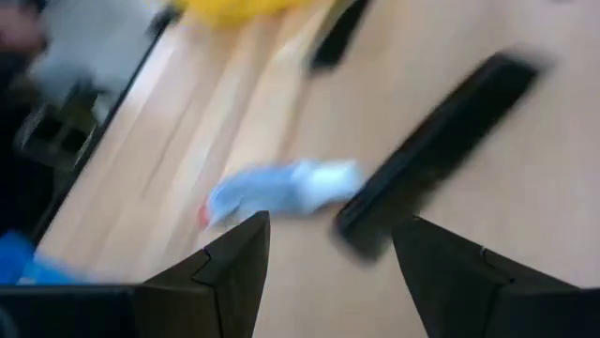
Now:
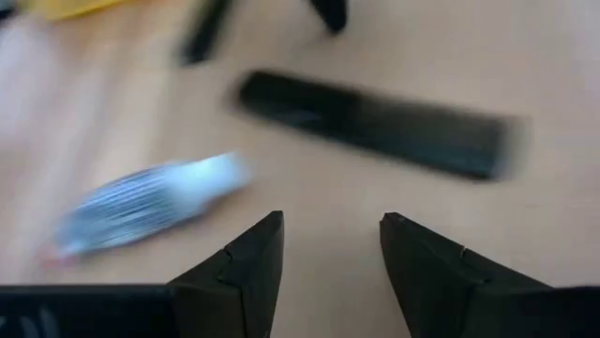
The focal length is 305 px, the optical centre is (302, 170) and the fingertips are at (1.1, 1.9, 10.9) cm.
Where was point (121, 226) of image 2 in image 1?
[256, 206]
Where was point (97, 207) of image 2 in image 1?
[242, 189]
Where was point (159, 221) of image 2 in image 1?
[289, 208]
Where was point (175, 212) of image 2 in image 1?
[303, 203]
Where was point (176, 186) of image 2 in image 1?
[308, 182]
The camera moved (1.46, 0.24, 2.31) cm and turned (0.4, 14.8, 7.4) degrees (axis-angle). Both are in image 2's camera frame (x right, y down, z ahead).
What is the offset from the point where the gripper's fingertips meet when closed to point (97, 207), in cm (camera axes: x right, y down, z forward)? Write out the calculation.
Match in image 1: (242, 189)
Lens distortion: small
Corrected for the turn = (242, 189) rotated by (-0.4, -14.8, -7.4) degrees = (157, 207)
Shift in x = 157 - 97 = 60 px
Pixels from centre = 157 - 302 = -145 px
Depth = (focal length * move right - pixels from centre * move ahead) / shift = (305 * 1.46 - (-145) * 2.31) / 60 = (445.3 - (-334.95)) / 60 = 780.25 / 60 = 13.0 cm
Right of the camera = (x - centre x) * depth / focal length = (97 - 302) * 13.0 / 305 = -8.7 cm
Down from the camera = (y - centre y) * depth / focal length = (207 - 170) * 13.0 / 305 = 1.6 cm
From the fingertips = (right, down, depth) - fingertips = (-8.7, 1.6, 13.0) - (1.1, 1.9, 10.9) = (-9.8, -0.3, 2.1) cm
Is that point where the fingertips would close? no
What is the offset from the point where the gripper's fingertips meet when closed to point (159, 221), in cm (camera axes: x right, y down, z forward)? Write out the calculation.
Match in image 1: (289, 208)
Lens distortion: small
Corrected for the turn = (289, 208) rotated by (-0.4, -14.8, -7.4) degrees = (213, 219)
Shift in x = 213 - 159 = 54 px
Pixels from centre = 213 - 302 = -89 px
Depth = (focal length * move right - pixels from centre * move ahead) / shift = (305 * 1.46 - (-89) * 2.31) / 54 = (445.3 - (-205.59)) / 54 = 650.89 / 54 = 12.1 cm
Right of the camera = (x - centre x) * depth / focal length = (159 - 302) * 12.1 / 305 = -5.7 cm
Down from the camera = (y - centre y) * depth / focal length = (221 - 170) * 12.1 / 305 = 2.0 cm
From the fingertips = (right, down, depth) - fingertips = (-5.7, 2.0, 12.1) - (1.1, 1.9, 10.9) = (-6.8, 0.1, 1.2) cm
Is that point where the fingertips would close? no
